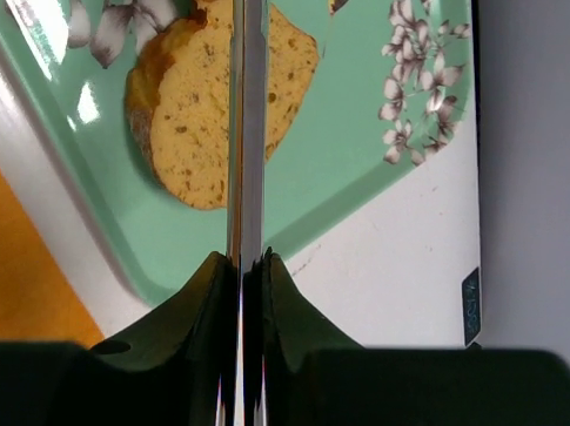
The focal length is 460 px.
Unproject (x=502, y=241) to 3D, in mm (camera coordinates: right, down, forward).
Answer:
(235, 30, 506)

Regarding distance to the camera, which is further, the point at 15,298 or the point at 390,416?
the point at 15,298

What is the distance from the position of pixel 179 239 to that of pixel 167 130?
0.246ft

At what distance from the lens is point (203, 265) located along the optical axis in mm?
128

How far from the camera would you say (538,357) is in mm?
35

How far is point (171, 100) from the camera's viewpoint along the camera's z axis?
0.697ft

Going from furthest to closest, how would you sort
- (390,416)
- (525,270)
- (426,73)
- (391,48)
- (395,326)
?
(525,270), (395,326), (426,73), (391,48), (390,416)

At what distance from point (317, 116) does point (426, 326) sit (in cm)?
29.3

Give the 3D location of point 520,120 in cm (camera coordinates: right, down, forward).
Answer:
(21.6, -8.6, 43.0)

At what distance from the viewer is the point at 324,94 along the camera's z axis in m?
0.304

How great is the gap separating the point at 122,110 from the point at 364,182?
190mm

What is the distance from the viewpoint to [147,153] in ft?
0.721

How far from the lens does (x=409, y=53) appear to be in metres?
0.343

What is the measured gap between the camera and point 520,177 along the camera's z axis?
457mm

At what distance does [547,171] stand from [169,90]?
369mm

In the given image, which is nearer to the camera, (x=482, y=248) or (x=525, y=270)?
(x=525, y=270)

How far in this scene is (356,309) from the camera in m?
0.404

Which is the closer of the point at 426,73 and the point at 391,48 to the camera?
the point at 391,48

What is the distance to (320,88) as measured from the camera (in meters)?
0.299

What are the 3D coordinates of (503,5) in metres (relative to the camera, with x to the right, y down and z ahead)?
(0.181, -0.173, 0.386)

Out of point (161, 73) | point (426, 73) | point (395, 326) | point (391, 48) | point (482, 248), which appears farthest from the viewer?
point (482, 248)

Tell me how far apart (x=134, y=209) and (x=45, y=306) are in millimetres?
66

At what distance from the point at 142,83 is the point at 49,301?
0.386 feet
